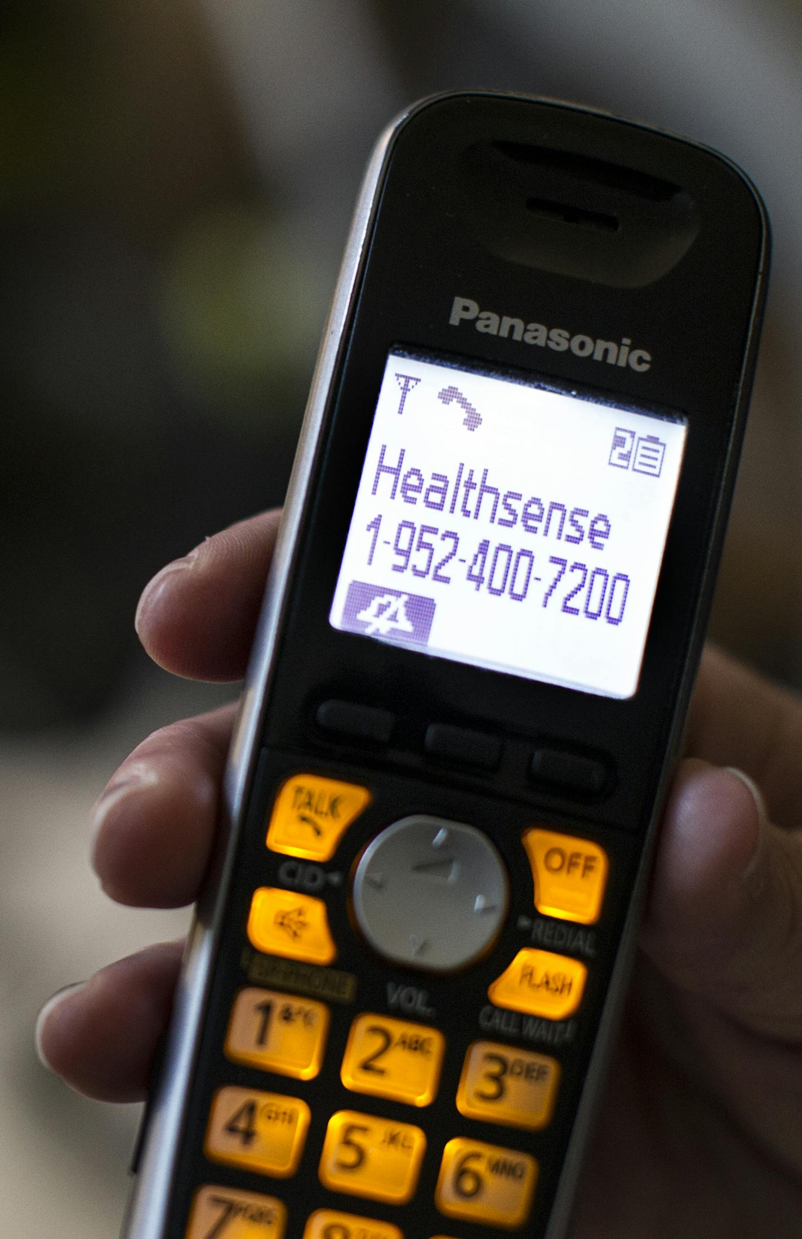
[request] Please determine how far apart the lcd display screen located at (508, 526) and the round navigation dial located at (430, 894) are. [inches] Use a full sentence.
[reply] The direct distance between the lcd display screen located at (508, 526) and the round navigation dial located at (430, 894) works out to 1.7 inches.
[request] 6 inches: is the lcd display screen farther than that from the camera?
[reply] yes
[request] Is the panasonic logo text in excess of 10 inches from the lens?
[reply] no
